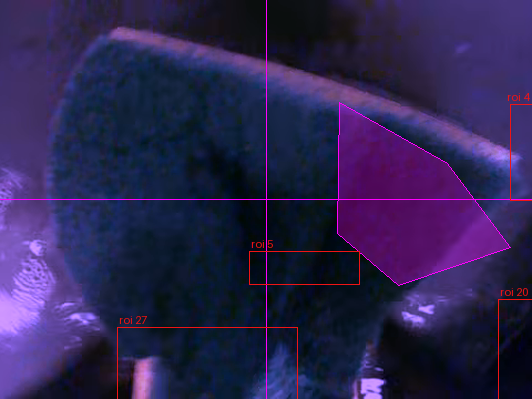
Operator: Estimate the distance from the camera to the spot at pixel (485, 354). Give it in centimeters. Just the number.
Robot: 10.4
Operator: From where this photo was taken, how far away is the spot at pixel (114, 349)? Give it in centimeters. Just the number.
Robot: 7.4
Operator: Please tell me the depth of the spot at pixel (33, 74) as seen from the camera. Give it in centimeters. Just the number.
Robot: 7.5
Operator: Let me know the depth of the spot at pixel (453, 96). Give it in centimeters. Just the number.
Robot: 8.1
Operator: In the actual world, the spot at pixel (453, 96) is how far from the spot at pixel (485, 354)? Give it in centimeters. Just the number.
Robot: 7.5
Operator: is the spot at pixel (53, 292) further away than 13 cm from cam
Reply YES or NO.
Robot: NO
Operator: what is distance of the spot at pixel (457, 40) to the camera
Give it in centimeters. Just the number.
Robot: 7.8
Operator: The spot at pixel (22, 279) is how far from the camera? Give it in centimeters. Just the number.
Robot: 9.0
